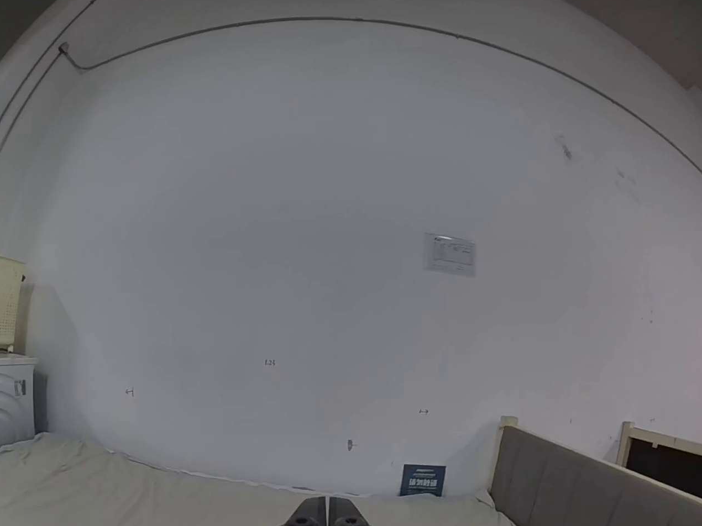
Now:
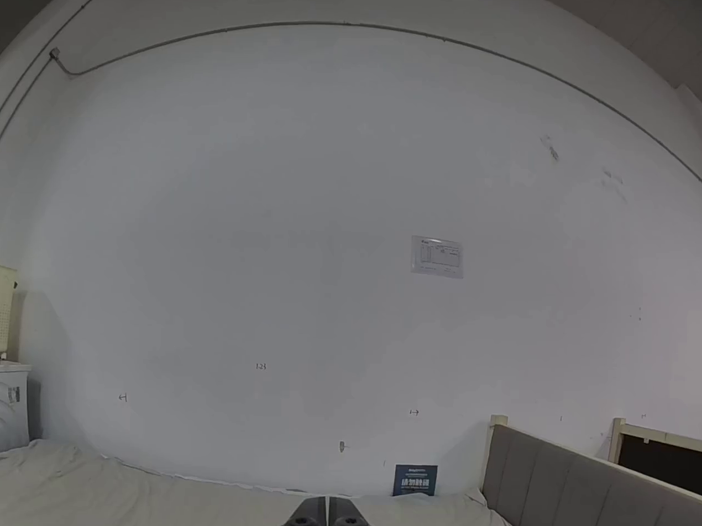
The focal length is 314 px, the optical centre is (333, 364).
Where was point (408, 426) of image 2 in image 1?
[417, 426]
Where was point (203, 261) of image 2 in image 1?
[213, 256]
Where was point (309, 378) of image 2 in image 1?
[318, 375]
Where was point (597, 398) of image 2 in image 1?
[607, 401]
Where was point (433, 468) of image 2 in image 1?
[441, 469]
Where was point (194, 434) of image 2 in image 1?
[201, 430]
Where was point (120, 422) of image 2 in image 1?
[127, 417]
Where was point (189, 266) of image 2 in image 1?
[199, 261]
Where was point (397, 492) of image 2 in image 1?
[404, 492]
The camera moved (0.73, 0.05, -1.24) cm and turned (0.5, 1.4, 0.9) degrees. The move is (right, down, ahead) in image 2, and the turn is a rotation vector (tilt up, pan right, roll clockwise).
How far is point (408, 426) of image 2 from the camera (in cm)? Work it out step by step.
Same point in image 1: (417, 426)
Lens distortion: small
With the camera's turn undone = (417, 426) rotated by (-0.5, -1.4, -0.9) degrees = (410, 427)
Shift in x = 410 - 408 = 2 px, too small to triangulate
Depth: about 120.2 cm
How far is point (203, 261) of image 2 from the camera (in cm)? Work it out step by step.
Same point in image 1: (213, 256)
Lens distortion: too large to triangulate
Depth: about 119.2 cm
